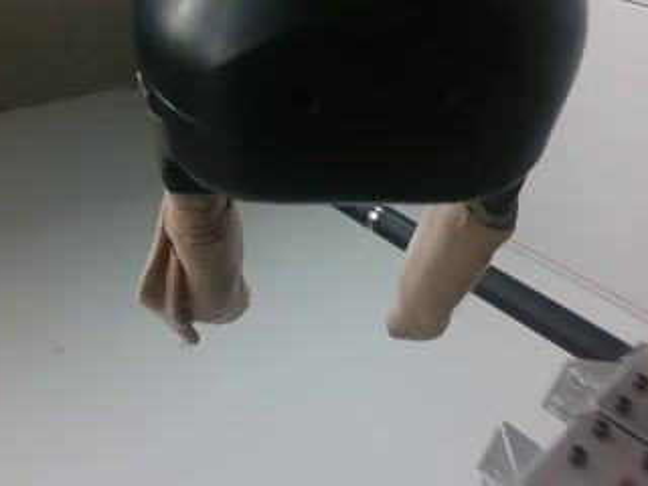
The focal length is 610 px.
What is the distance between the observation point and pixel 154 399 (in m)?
1.192

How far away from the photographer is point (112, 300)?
140.1 cm

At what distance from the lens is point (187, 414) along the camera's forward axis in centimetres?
118.1

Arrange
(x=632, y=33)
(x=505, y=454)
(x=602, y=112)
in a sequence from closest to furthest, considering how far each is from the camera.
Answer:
(x=505, y=454)
(x=632, y=33)
(x=602, y=112)

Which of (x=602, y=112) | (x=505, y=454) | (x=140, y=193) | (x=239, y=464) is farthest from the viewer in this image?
(x=140, y=193)

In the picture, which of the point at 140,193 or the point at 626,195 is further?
the point at 140,193

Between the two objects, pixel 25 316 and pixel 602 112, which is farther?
pixel 602 112

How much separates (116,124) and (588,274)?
157.7cm

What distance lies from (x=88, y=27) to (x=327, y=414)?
1585 mm

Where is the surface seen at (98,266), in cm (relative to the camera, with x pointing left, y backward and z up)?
(55.8, -149.4, -5.7)

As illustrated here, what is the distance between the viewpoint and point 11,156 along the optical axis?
1.852 metres

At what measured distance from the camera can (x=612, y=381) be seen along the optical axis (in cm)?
41.0

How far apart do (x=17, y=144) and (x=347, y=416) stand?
1389 millimetres

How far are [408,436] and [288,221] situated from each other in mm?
768

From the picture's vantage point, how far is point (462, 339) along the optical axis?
150.0 centimetres

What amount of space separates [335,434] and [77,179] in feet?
3.669

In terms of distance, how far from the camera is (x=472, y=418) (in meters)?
1.312

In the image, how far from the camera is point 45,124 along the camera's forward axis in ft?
6.742

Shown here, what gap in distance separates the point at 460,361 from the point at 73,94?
161.6cm

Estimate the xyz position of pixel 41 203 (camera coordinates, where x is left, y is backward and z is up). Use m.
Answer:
(0.783, -1.676, 0.110)

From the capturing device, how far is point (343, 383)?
1.320 m

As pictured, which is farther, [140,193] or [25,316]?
[140,193]

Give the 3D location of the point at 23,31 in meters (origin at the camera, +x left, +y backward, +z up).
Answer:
(0.952, -1.929, 0.670)
